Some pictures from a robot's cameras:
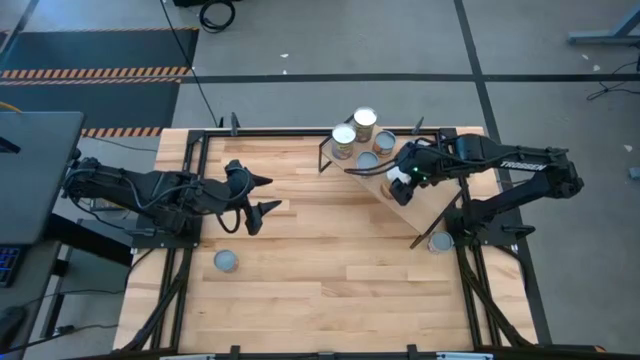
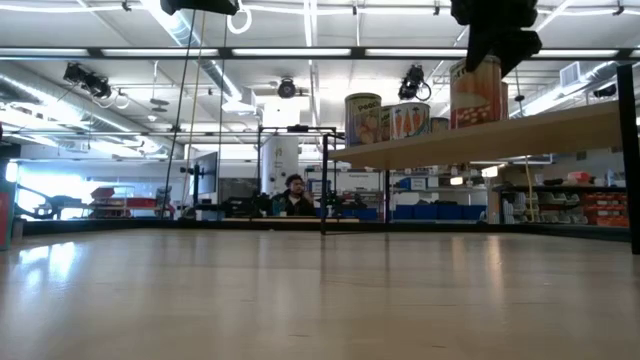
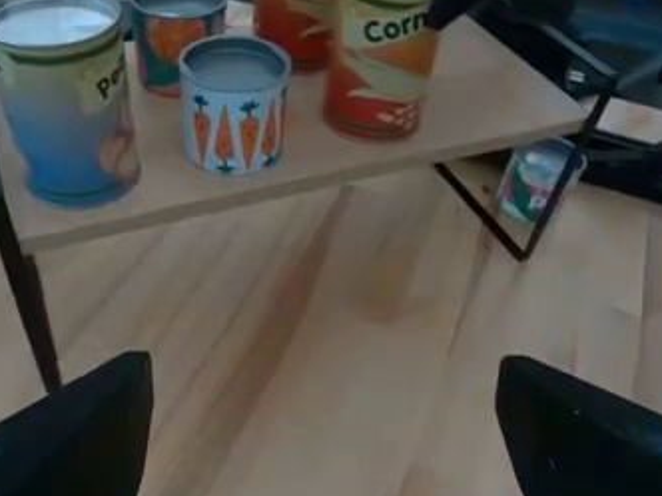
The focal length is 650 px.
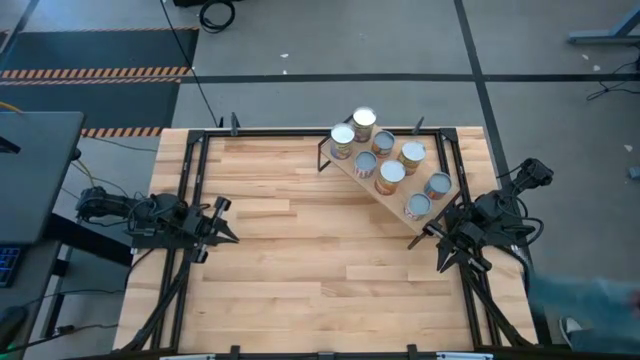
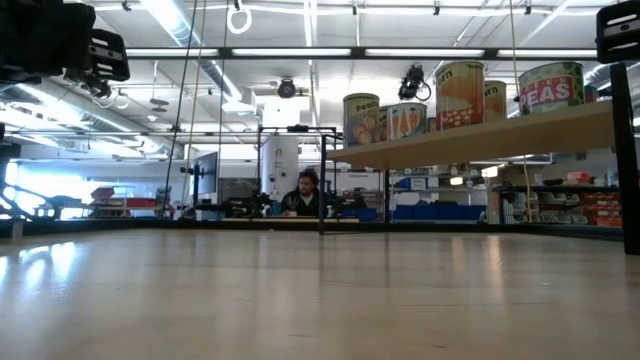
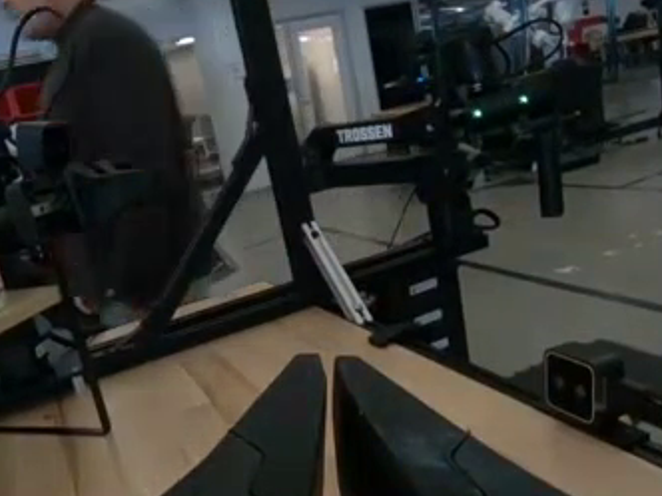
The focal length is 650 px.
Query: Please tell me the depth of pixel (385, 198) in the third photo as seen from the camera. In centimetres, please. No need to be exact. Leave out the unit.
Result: 63
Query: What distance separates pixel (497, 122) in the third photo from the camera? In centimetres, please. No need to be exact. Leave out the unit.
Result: 46
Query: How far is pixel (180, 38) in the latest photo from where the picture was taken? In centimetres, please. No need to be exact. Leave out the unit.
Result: 512
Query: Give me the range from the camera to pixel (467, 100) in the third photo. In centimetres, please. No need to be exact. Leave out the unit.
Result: 48
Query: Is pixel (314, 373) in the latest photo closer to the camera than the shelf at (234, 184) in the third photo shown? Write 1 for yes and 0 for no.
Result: 1
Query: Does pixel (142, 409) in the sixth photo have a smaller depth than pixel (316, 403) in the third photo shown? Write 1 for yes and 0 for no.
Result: 0
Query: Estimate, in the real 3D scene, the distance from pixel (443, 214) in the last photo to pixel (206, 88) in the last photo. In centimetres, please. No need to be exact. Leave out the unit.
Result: 462
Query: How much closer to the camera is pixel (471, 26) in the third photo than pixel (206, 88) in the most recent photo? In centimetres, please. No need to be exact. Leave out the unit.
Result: 466
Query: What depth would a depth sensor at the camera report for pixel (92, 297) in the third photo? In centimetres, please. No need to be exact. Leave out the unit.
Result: 50
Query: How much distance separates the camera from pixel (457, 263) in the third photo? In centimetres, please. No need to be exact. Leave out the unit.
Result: 58
